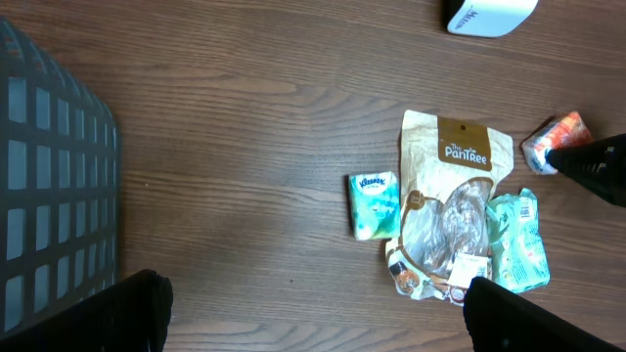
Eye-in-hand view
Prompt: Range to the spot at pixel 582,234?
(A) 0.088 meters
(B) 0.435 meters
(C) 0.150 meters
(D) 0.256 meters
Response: (B)

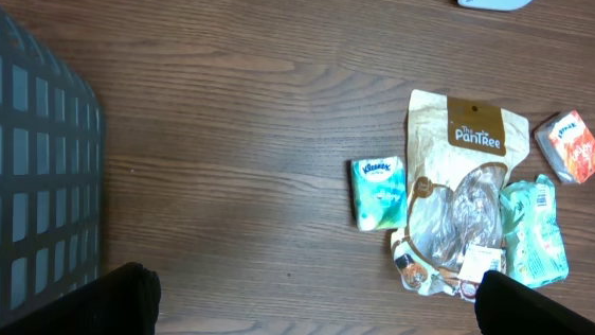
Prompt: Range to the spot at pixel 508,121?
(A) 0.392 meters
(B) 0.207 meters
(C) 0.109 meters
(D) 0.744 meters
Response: (A)

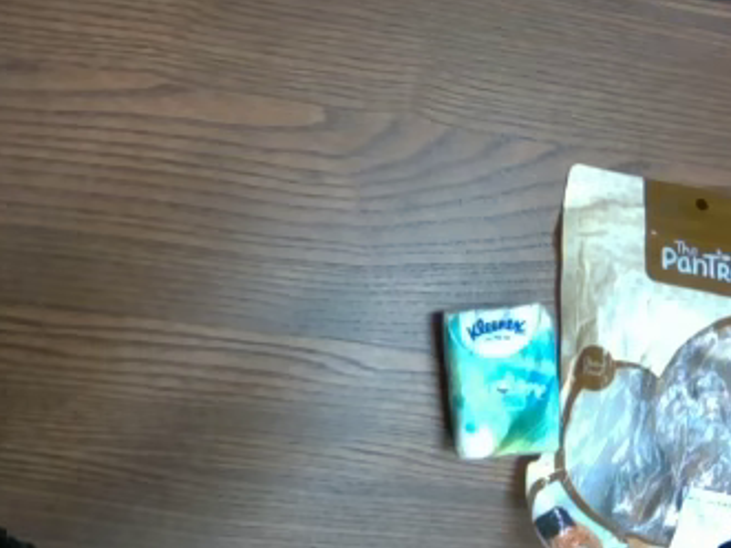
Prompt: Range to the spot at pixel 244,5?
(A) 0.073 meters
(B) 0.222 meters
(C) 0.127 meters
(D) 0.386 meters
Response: (D)

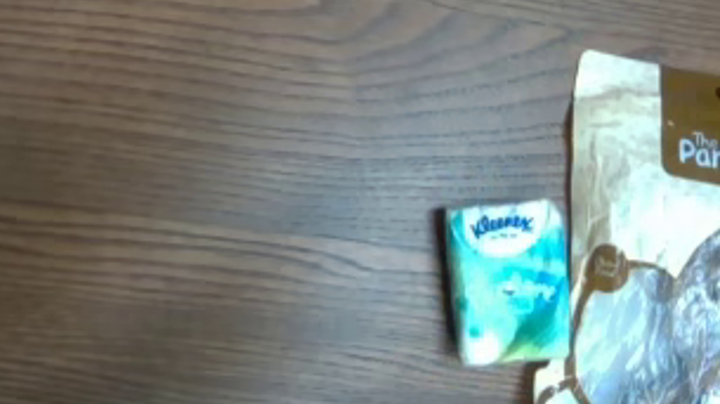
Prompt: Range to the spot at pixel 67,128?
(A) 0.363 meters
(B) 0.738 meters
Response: (A)

